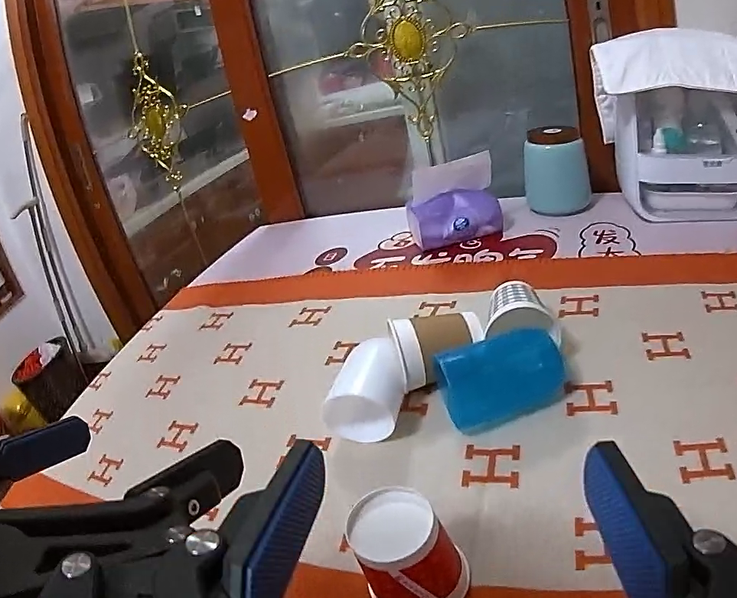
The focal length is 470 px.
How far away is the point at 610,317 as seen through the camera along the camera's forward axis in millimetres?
455

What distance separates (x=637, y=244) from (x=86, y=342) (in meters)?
1.713

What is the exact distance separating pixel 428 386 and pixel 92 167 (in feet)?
4.172

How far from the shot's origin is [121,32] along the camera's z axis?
1160mm

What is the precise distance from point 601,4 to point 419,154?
456 mm

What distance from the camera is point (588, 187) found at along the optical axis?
27.30 inches

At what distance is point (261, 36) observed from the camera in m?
0.844

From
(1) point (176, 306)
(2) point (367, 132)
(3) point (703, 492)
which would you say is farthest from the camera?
(2) point (367, 132)

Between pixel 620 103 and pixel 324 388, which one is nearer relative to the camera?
pixel 324 388

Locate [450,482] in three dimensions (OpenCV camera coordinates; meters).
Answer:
(0.061, 0.143, 0.341)

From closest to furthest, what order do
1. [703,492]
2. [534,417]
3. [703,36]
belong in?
[703,492]
[534,417]
[703,36]

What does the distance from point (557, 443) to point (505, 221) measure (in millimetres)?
474

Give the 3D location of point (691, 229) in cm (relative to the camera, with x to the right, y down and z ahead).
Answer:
(47.5, -11.3, 57.4)

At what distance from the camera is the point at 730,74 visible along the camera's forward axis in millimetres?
445

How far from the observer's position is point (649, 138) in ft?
1.819

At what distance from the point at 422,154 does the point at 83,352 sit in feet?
4.513

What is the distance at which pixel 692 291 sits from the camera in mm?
450

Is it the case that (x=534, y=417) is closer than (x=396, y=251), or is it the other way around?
(x=534, y=417)

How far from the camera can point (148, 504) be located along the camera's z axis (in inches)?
4.50

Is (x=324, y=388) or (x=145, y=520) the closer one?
(x=145, y=520)

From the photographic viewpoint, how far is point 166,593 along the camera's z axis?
0.067m

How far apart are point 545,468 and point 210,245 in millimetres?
1371

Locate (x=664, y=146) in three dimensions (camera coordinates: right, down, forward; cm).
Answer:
(41.2, -22.9, 54.7)
